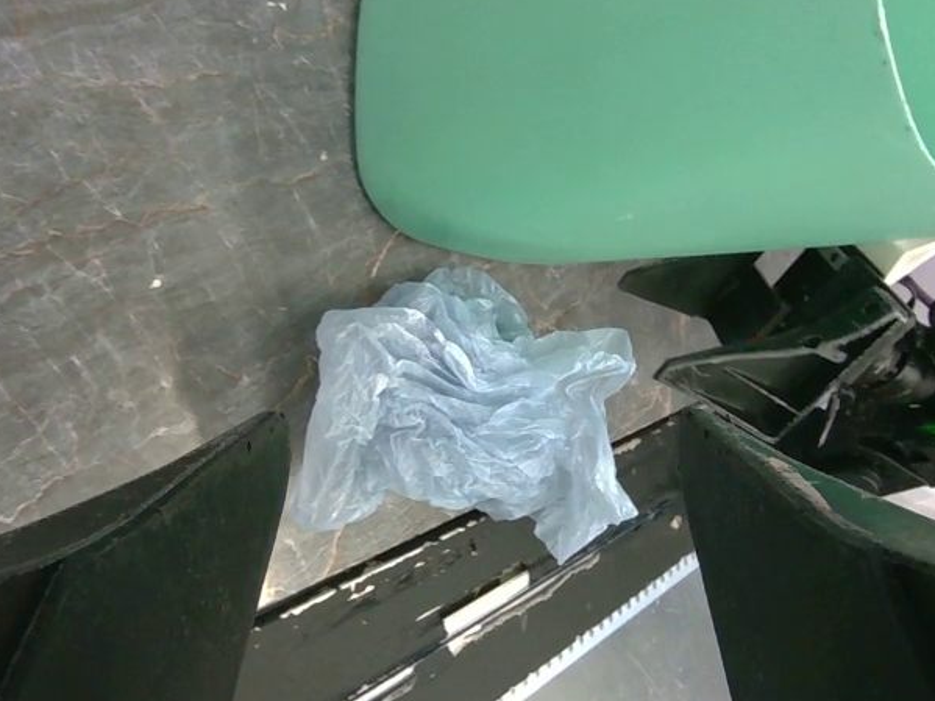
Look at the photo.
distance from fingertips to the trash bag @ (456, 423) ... 13.0 cm
